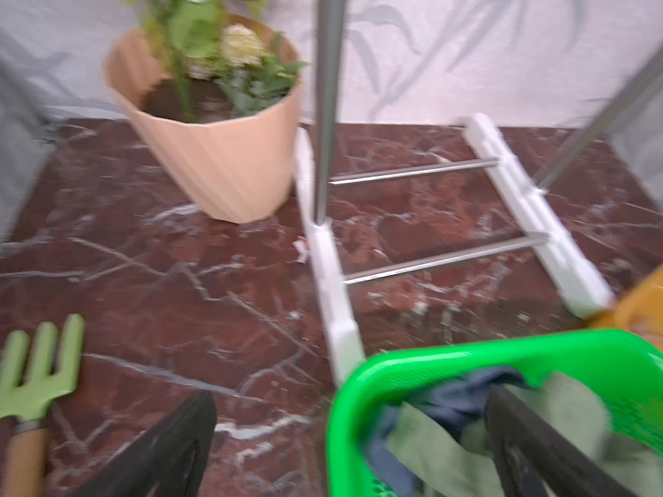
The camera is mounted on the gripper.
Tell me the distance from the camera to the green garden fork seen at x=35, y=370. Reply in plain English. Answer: The green garden fork seen at x=35, y=370 sits about 31.6cm away.
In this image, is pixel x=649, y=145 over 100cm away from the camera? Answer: nope
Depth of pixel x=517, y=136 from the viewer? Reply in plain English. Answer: It's about 58.5cm away.
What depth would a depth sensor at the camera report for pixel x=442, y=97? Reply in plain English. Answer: 56.3cm from the camera.
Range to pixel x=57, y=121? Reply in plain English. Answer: Somewhere near 50.7cm.
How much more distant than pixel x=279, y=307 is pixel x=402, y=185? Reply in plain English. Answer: Looks like 11.9cm.
